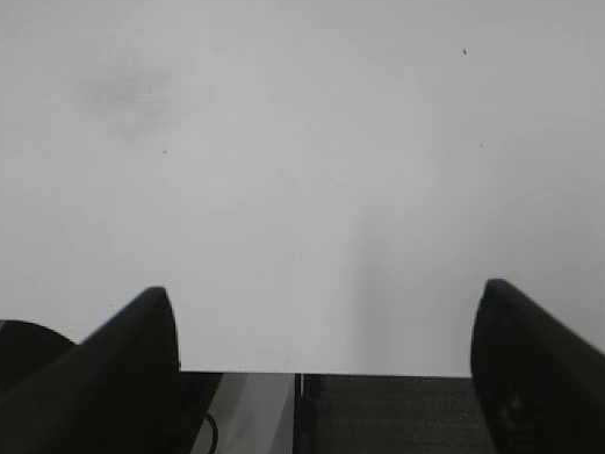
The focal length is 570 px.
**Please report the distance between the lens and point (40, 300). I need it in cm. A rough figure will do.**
29 centimeters

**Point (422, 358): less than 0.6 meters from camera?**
yep

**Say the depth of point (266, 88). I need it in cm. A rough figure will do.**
27 centimeters

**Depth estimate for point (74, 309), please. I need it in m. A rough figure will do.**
0.29 meters

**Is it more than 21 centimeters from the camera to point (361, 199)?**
yep

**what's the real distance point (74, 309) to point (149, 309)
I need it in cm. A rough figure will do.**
20 centimeters

